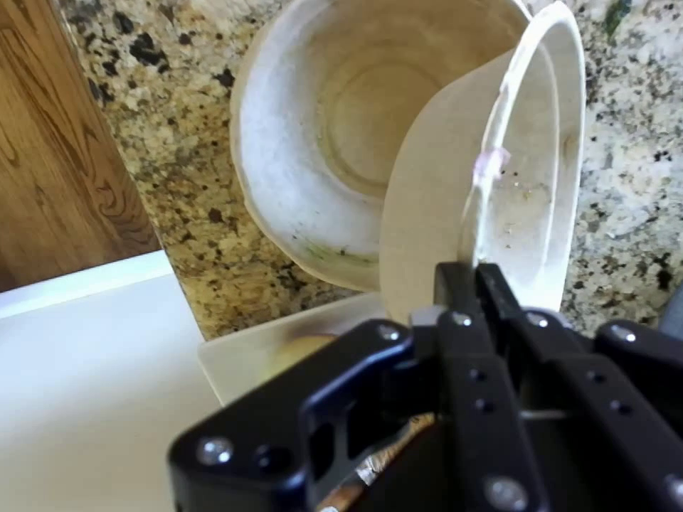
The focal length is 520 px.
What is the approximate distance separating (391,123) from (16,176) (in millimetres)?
1251

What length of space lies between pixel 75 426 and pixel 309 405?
0.916 meters

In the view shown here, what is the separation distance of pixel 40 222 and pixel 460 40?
1320 millimetres

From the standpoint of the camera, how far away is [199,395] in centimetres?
87.4

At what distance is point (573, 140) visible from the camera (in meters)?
0.261

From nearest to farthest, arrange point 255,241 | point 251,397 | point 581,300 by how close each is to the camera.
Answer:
point 251,397 → point 255,241 → point 581,300

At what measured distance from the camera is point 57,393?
973 millimetres

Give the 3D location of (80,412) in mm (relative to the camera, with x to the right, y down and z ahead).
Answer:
(-432, 262, 901)

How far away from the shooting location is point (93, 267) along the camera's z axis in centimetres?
143.3

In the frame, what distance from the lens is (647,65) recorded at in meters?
0.361

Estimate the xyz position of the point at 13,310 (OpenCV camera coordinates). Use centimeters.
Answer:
(-81.5, 13.6, 136.4)

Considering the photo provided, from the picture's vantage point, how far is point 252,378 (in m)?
0.414

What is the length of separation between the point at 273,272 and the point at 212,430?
0.326m

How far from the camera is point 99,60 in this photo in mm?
342

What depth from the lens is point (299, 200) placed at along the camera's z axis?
0.355 meters

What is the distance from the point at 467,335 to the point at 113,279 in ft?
4.630

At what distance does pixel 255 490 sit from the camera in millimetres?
85

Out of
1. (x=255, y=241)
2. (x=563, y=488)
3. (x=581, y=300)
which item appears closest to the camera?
(x=563, y=488)

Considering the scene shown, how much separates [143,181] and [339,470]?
0.318 metres

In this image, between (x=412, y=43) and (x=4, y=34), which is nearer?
(x=412, y=43)

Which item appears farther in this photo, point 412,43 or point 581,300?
point 581,300

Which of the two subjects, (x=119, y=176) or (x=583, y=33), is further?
(x=119, y=176)

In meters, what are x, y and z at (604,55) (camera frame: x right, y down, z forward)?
(0.185, -0.142, 0.357)
